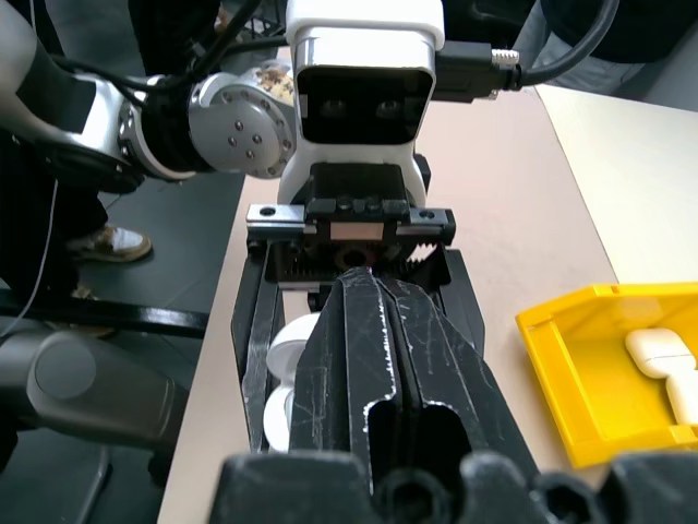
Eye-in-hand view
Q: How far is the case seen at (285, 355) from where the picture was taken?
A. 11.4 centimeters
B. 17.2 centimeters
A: A.
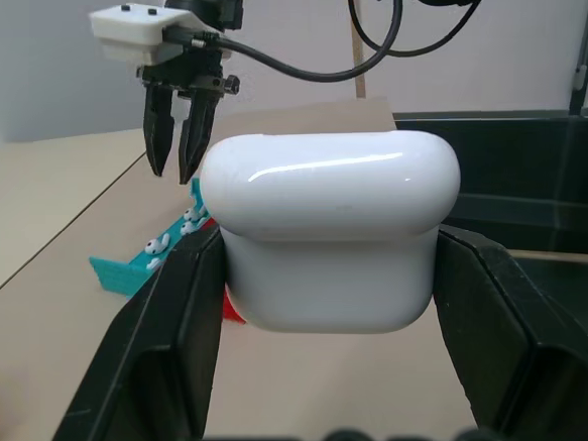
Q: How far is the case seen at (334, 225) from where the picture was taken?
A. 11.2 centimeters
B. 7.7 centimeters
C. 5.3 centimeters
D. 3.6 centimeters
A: B.
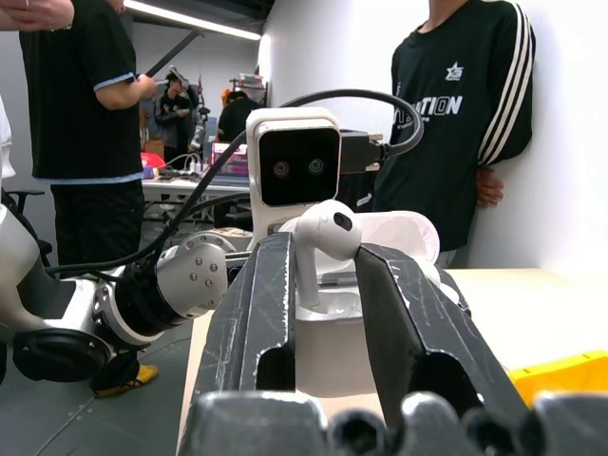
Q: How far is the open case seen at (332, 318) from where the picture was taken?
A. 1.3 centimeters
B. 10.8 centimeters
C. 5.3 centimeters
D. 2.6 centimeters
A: B.
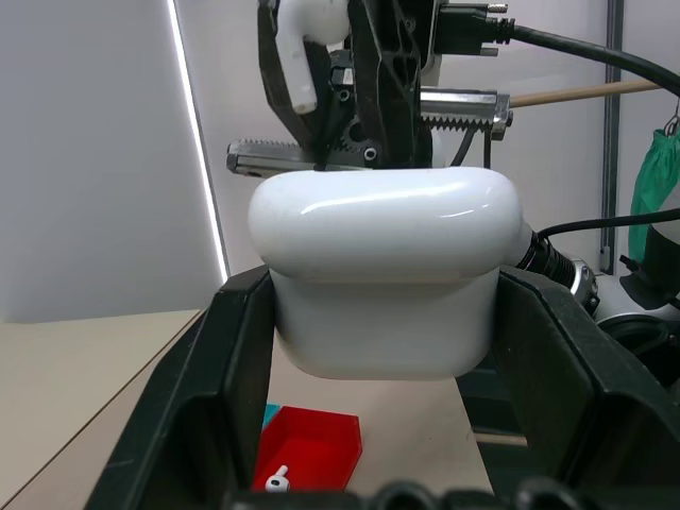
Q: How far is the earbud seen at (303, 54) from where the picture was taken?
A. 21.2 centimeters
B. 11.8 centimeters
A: B.
